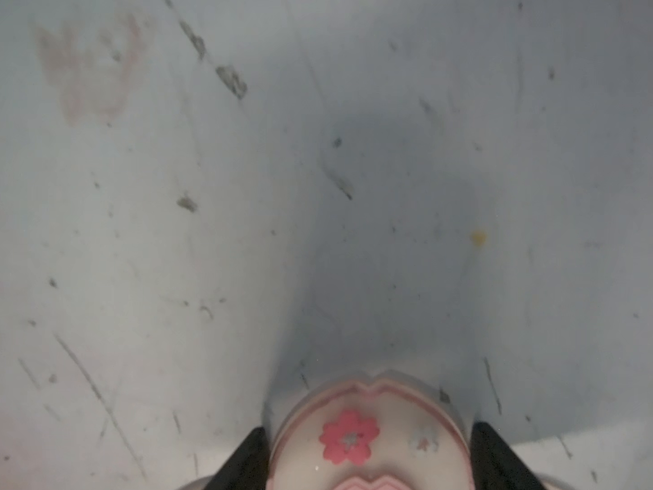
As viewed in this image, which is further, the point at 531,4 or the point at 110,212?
the point at 110,212

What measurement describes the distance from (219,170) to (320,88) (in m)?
0.034

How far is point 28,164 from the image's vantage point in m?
0.096

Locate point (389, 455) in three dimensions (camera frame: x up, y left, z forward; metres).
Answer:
(-0.062, -0.020, 0.090)

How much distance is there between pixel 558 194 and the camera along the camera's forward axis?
7.6cm

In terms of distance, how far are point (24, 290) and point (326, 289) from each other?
89 millimetres

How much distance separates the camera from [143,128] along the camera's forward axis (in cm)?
9.0

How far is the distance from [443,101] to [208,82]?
6.1 centimetres

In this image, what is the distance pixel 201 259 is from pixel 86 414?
62 millimetres

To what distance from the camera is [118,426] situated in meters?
0.103

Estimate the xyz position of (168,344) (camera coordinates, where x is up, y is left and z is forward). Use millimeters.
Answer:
(-29, 47, 97)

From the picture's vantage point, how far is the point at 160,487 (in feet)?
0.341

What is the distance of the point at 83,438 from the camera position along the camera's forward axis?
0.105 metres

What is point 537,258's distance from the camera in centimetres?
7.9

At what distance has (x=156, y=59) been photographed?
0.088 m

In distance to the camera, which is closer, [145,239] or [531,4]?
[531,4]

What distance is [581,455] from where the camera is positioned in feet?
0.272

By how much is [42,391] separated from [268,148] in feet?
0.328

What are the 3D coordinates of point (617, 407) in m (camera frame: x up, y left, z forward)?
(-0.046, -0.089, 0.079)

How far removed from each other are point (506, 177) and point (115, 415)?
0.135 meters
